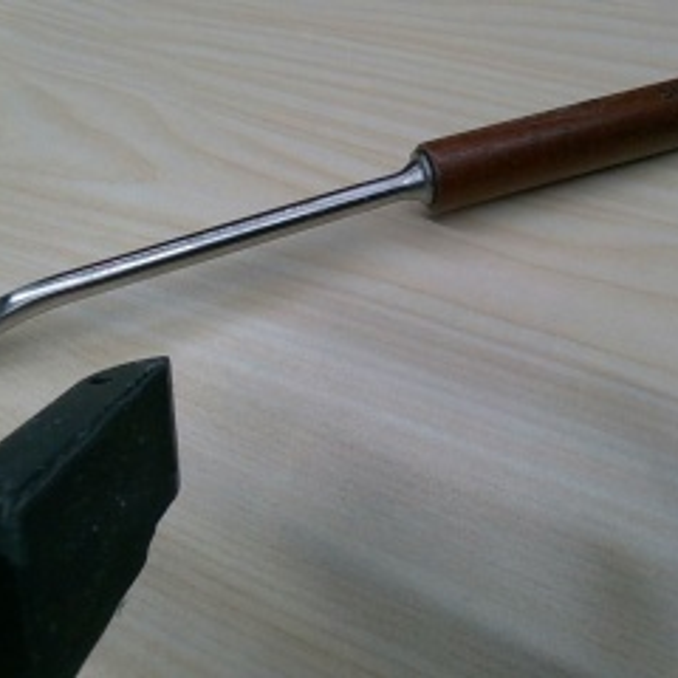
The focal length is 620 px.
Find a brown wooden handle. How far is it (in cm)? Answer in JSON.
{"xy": [538, 148], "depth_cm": 15.5}
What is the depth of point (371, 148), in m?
0.179
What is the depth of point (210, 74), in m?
0.200
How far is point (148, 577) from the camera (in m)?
0.116
